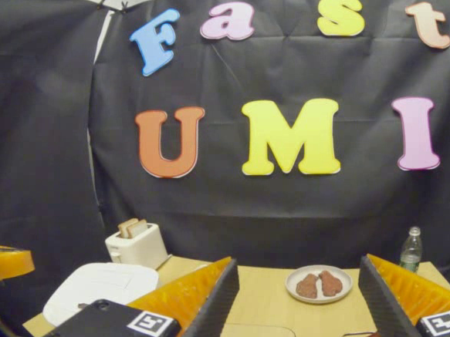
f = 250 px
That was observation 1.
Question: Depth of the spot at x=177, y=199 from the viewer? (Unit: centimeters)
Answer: 99.1 centimeters

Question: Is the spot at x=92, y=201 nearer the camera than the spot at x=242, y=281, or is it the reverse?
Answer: the spot at x=242, y=281

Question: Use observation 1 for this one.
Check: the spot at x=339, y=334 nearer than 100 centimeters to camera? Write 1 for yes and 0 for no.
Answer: 1

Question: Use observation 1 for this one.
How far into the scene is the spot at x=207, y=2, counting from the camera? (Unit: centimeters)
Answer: 93.0 centimeters

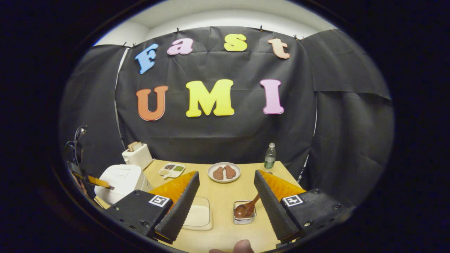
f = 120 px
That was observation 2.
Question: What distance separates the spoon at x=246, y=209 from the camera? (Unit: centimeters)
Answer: 27.8 centimeters

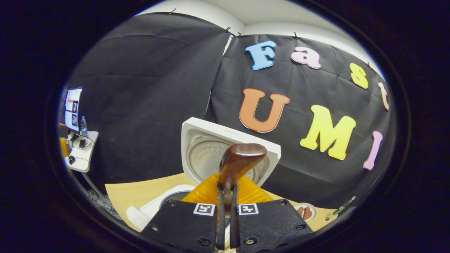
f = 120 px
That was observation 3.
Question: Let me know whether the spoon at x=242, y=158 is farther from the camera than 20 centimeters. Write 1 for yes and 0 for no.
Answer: 0

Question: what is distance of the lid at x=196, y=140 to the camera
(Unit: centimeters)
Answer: 24.5 centimeters

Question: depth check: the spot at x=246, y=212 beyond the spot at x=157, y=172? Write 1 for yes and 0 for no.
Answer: 0

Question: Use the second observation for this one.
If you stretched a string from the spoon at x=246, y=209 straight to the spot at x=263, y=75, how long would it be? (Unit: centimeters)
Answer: 97.0 centimeters

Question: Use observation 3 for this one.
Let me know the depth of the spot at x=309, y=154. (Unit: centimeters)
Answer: 52.4 centimeters

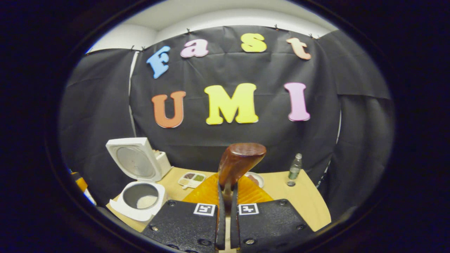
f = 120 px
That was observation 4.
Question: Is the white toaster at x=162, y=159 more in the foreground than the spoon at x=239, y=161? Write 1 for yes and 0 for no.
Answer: 0

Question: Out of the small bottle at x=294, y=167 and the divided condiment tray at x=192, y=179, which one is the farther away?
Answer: the divided condiment tray

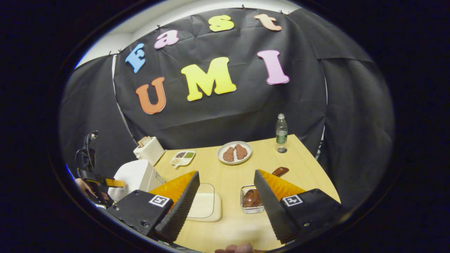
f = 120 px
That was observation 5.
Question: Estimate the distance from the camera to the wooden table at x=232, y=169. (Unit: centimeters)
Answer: 52.3 centimeters

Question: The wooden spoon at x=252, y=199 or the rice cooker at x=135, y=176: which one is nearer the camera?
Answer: the wooden spoon

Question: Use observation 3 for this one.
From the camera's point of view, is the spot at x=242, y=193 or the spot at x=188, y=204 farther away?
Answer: the spot at x=242, y=193

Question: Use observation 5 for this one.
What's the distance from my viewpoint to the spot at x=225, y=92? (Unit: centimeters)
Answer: 73.7 centimeters

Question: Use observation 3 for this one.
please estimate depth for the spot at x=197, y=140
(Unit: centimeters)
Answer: 24.4 centimeters

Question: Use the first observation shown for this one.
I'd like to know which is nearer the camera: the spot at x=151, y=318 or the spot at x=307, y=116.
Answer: the spot at x=151, y=318

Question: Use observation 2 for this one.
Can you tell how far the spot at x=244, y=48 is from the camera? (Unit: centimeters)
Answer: 75.2 centimeters

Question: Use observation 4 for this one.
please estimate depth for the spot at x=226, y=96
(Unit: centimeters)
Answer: 75.6 centimeters

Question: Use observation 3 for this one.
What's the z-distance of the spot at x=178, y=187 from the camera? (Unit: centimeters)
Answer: 30.5 centimeters

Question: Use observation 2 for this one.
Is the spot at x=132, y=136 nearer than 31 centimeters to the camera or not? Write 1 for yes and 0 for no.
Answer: 0

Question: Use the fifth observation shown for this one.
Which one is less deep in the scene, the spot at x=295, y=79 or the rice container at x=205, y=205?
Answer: the rice container at x=205, y=205

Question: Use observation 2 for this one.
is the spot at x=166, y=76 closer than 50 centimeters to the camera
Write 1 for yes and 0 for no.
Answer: 0

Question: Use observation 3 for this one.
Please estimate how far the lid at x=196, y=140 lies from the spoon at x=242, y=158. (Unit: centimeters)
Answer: 18.3 centimeters

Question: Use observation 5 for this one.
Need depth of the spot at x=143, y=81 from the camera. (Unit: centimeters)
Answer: 65.0 centimeters

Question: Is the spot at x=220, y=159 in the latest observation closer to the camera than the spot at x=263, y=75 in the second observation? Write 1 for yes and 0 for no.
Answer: 1

